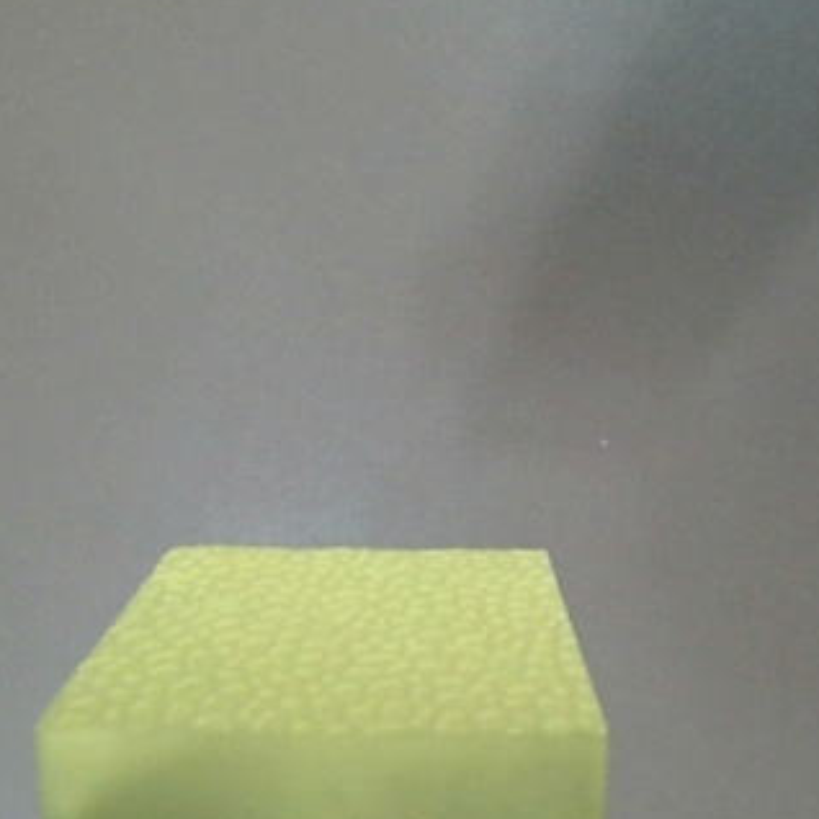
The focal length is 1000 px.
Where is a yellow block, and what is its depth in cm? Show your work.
Pixel: (320, 763)
Endpoints: (42, 813), (601, 813)
Size in the image = 601 − 42 = 559 px
Actual size ≈ 5.9 cm
Depth = focal length × actual size / size in the image = 1000 × 5.9 / 559 = 10.6 cm
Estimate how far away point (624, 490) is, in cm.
35.3
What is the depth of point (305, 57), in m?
0.334
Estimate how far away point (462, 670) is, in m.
0.117
